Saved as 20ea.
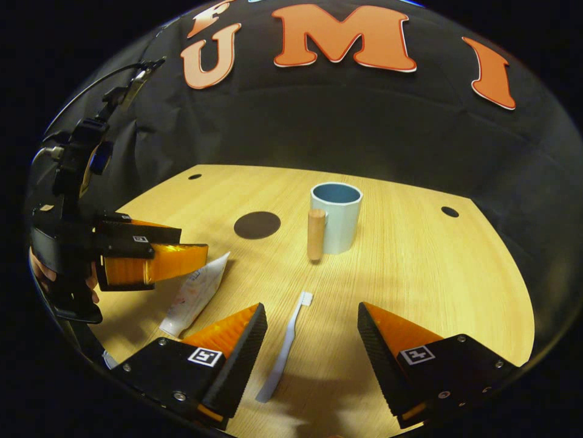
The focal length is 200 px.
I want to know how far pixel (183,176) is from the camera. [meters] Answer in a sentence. Looking through the camera, pixel (183,176) is about 0.677 meters away.
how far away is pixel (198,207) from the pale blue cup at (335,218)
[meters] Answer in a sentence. The segment joining the pale blue cup at (335,218) and pixel (198,207) has a length of 0.334 meters.
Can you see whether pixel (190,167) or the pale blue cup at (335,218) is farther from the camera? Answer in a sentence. Between pixel (190,167) and the pale blue cup at (335,218), the one lying at greater depth is pixel (190,167).
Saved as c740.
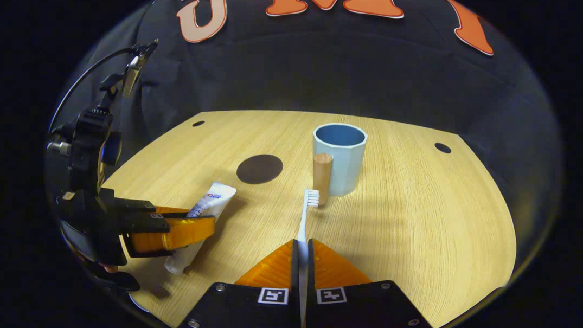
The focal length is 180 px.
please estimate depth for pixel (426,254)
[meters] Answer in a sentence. The z-distance from the camera to pixel (426,254) is 0.152 meters.
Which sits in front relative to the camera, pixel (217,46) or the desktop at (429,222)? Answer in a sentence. In the comparison between pixel (217,46) and the desktop at (429,222), the closer to the camera is the desktop at (429,222).
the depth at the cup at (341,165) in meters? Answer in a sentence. In camera coordinates, the cup at (341,165) has a depth of 0.224 meters.
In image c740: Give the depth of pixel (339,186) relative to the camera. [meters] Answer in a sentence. The estimated depth of pixel (339,186) from the camera is 0.251 meters.
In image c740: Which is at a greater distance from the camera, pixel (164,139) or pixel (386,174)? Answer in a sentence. Of the pair pixel (164,139) and pixel (386,174), the one farther out is pixel (164,139).
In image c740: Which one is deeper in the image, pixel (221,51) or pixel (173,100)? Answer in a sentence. Between pixel (173,100) and pixel (221,51), the object deeper in the scene is pixel (173,100).
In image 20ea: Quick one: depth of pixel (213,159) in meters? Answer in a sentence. Along the camera's viewing axis, pixel (213,159) is 0.729 meters out.
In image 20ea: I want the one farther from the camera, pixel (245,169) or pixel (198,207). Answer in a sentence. Of the two, pixel (245,169) and pixel (198,207), the farther is pixel (245,169).
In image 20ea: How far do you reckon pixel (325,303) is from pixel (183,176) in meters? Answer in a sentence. The real-world distance between pixel (325,303) and pixel (183,176) is approximately 0.735 meters.
